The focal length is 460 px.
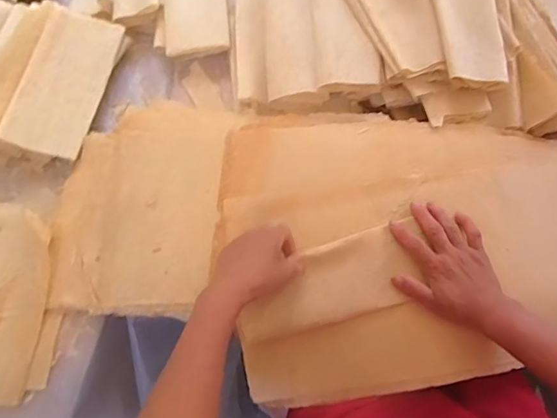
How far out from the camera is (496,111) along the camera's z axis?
0.69m

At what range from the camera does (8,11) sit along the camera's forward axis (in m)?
0.84

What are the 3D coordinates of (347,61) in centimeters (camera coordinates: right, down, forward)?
(10.8, -22.9, 70.4)

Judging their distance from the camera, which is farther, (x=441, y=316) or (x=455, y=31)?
(x=455, y=31)

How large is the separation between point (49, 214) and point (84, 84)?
0.22m

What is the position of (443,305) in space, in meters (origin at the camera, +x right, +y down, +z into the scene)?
(0.201, 0.117, 0.537)

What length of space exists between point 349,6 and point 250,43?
0.578 ft

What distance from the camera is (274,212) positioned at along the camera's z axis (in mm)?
649

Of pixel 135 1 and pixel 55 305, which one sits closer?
pixel 55 305

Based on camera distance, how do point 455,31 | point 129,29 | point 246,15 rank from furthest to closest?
1. point 129,29
2. point 246,15
3. point 455,31

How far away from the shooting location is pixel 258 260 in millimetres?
515

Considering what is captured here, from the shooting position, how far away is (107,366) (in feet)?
2.27

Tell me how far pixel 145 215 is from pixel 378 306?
349 millimetres

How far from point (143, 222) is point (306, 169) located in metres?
0.24

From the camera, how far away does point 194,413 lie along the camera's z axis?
42.3 cm

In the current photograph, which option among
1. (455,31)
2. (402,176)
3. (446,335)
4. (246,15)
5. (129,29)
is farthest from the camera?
(129,29)

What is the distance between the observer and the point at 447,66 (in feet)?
2.21

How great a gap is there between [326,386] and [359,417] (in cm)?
6.2

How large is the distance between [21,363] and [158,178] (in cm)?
29.0

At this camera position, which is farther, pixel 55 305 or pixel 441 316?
pixel 55 305

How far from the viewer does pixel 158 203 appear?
2.241ft

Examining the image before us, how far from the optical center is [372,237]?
1.908ft

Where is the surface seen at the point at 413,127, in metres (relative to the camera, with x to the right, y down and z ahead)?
(0.205, -0.124, 0.673)
